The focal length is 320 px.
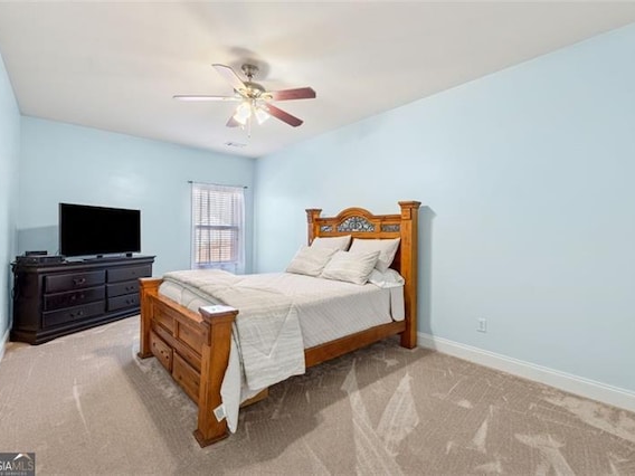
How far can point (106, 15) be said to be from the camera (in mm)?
2175

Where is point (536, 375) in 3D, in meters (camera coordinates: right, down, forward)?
(1.77, 1.12, 2.57)

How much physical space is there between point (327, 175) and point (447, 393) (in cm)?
315

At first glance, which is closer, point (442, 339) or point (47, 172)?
point (442, 339)

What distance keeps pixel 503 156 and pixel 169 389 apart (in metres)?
3.31

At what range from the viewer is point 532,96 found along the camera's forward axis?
8.66 ft

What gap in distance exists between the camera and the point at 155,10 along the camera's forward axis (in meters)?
2.11

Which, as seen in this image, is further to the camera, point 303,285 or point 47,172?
point 47,172

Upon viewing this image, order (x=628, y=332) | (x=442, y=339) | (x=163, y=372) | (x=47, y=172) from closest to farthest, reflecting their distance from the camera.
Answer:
(x=628, y=332)
(x=163, y=372)
(x=442, y=339)
(x=47, y=172)

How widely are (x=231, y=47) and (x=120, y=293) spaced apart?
3.36 m

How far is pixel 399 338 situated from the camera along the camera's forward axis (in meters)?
3.46

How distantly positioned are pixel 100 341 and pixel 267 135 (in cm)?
332

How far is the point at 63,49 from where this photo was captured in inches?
102

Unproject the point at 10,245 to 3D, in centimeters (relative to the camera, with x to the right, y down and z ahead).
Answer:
(-336, 8, 359)

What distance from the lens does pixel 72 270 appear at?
3.68 meters

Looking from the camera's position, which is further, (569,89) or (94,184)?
(94,184)

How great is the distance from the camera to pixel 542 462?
1662mm

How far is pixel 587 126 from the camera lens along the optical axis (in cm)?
236

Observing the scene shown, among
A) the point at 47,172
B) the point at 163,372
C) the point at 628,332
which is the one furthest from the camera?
the point at 47,172

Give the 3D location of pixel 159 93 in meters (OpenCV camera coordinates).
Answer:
(-1.62, -1.49, 3.33)

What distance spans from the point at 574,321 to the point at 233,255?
503 cm

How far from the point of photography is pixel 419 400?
227 cm

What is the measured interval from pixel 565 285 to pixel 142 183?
5367 mm
